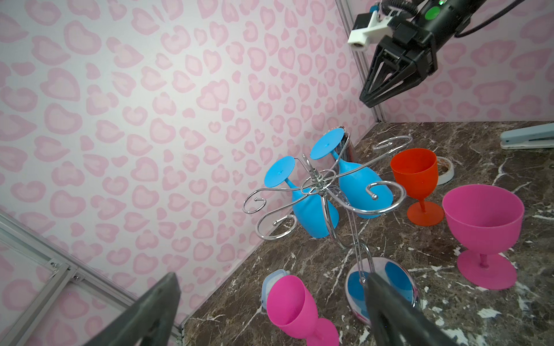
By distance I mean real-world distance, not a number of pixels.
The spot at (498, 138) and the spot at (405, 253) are 413 millimetres apart.
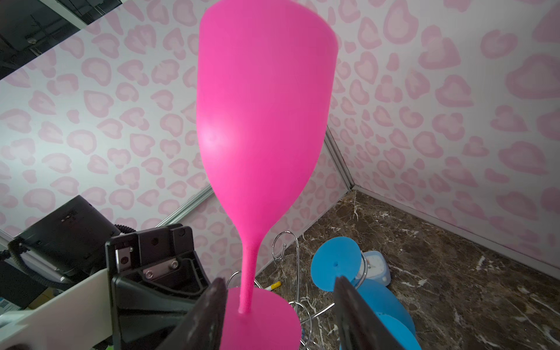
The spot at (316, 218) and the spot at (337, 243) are 668 millimetres apart.
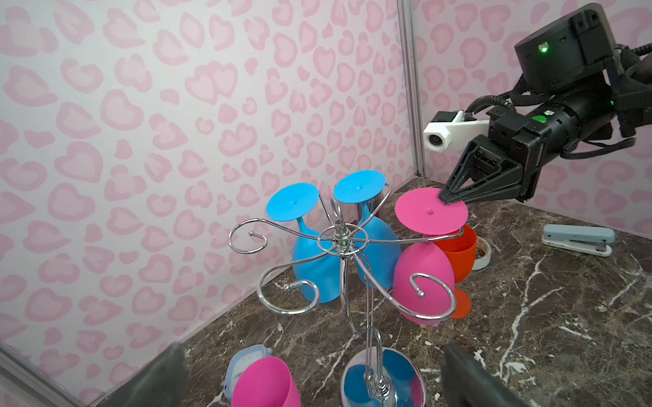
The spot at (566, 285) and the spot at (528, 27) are 533 millimetres apart.
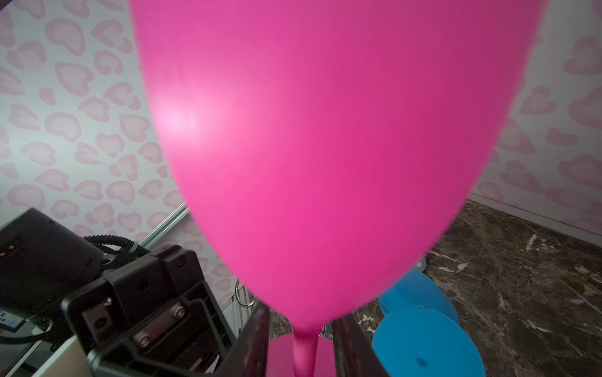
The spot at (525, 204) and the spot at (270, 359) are 639 millimetres apart.
